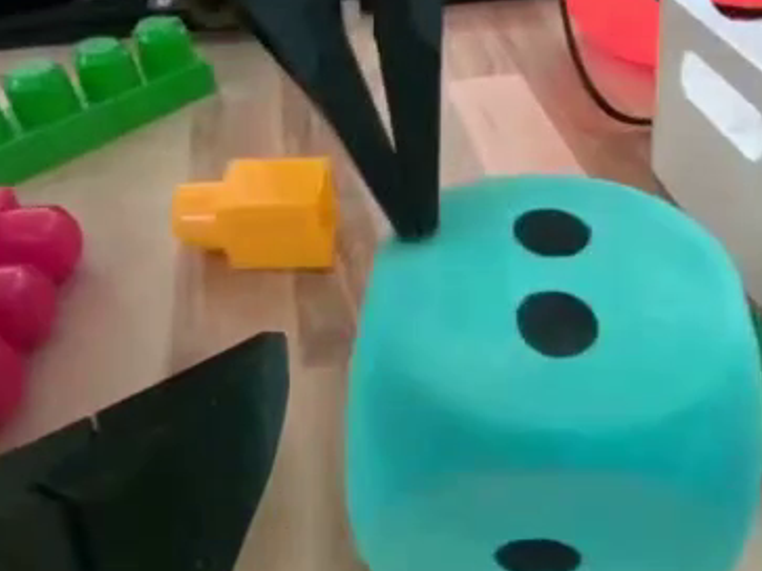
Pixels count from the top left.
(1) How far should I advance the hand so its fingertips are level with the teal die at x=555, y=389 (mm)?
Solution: 7 millimeters
